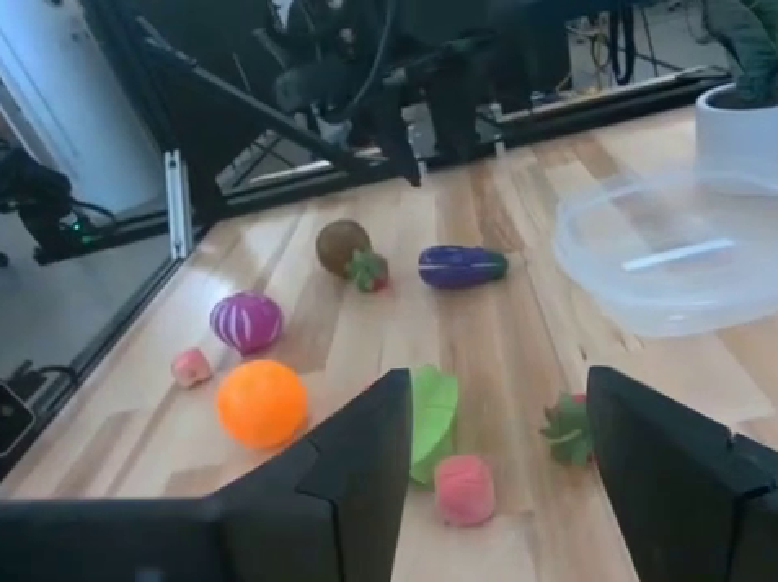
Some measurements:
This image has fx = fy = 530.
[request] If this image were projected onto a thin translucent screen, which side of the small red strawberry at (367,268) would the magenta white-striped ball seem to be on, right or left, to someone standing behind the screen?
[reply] Right
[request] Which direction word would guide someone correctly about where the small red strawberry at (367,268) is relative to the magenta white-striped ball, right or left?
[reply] Right
